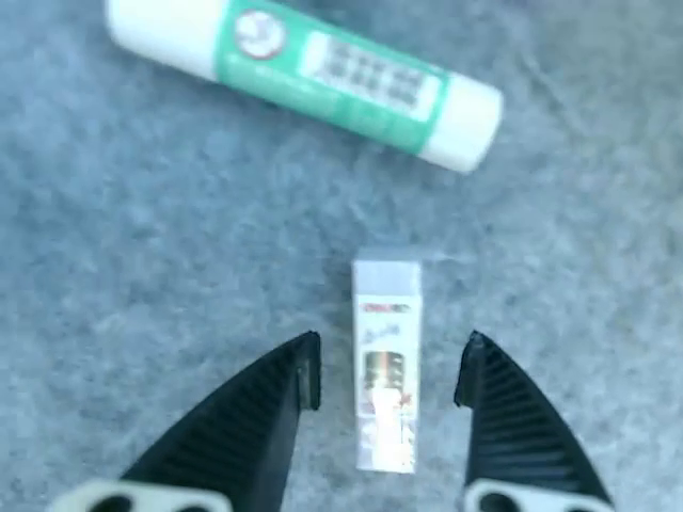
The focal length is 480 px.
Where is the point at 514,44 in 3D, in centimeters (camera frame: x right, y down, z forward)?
(3.8, -5.1, 11.6)

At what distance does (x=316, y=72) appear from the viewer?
101mm

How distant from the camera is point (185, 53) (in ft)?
0.33

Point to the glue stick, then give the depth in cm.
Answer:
(311,75), 10.1 cm

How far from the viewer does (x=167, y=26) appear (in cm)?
9.8

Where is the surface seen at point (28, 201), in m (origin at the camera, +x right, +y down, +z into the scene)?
(-0.084, -0.014, 0.124)

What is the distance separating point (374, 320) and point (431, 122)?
0.156 ft

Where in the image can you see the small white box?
(386, 321)

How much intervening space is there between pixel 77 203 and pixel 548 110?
0.12 m

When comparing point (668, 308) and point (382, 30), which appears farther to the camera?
point (668, 308)

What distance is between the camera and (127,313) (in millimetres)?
133

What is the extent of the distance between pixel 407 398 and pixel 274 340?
4.0 cm

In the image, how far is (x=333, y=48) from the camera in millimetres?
100

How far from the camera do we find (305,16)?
0.327 ft

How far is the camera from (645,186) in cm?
12.6

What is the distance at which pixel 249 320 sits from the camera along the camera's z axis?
0.13 meters

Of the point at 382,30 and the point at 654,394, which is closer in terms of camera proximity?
the point at 382,30

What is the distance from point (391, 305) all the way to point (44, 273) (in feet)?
0.30

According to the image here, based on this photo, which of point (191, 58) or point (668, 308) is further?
point (668, 308)
